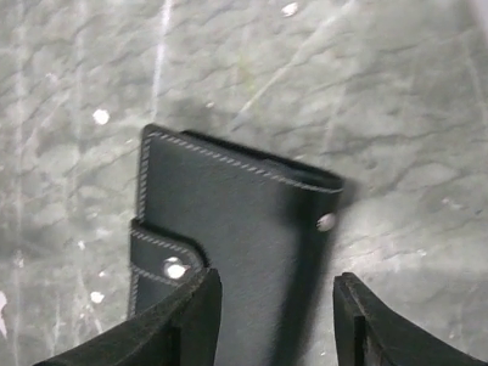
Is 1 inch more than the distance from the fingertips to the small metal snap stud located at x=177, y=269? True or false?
False
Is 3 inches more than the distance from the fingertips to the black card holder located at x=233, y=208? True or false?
True
